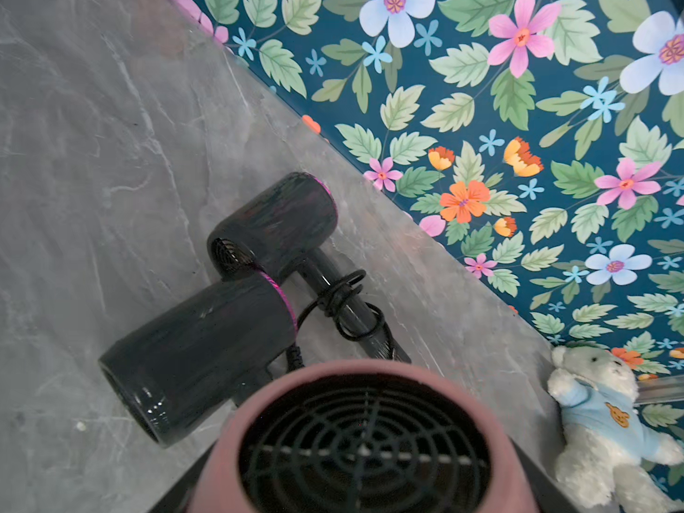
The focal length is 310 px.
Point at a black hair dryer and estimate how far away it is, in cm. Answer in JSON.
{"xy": [195, 360], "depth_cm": 20.4}
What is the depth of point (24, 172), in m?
0.24
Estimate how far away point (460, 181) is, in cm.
48.1
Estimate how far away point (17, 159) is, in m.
0.24
